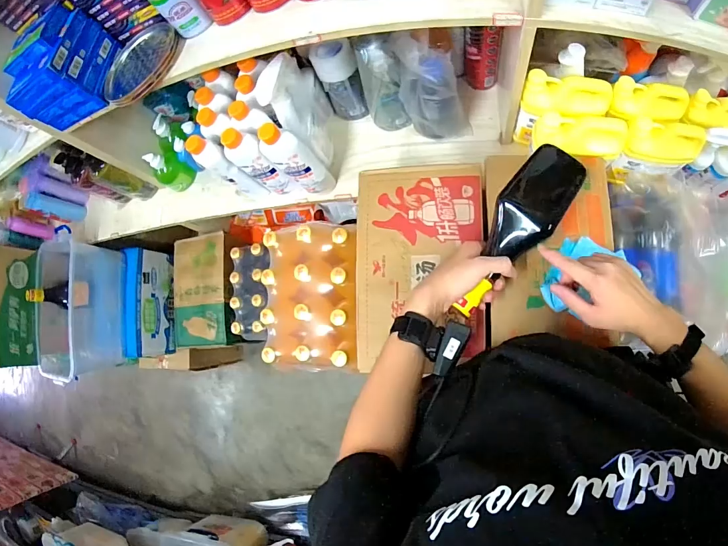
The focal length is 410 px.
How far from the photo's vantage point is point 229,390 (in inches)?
57.42

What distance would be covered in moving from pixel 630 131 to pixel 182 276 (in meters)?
1.071

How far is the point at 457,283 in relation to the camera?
0.487 meters

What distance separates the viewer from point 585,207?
1.725ft

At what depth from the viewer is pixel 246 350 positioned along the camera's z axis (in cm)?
148.3

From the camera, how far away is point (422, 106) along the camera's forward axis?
0.674 m

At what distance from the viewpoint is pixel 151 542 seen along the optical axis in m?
1.051

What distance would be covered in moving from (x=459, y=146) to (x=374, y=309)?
0.382m

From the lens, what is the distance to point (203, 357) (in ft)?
4.051

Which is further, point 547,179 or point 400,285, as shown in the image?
point 400,285

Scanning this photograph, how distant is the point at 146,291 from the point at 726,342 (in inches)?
53.44

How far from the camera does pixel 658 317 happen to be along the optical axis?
1.179 ft

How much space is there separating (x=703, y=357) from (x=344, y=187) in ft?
2.240

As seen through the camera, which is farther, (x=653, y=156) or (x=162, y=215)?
(x=162, y=215)

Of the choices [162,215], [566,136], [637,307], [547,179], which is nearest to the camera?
[637,307]

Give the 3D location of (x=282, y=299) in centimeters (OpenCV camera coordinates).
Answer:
(-16.3, 4.9, 79.7)

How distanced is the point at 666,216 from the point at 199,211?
0.948m

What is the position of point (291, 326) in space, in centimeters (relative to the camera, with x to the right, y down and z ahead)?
(-14.5, 10.1, 79.3)

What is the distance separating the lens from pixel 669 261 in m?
0.589

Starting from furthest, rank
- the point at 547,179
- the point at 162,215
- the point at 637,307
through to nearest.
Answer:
the point at 162,215 > the point at 547,179 > the point at 637,307

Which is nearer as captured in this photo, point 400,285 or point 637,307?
point 637,307

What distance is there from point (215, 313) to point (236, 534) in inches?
28.77

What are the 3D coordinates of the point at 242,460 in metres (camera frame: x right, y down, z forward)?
(-0.498, 0.689, 1.400)
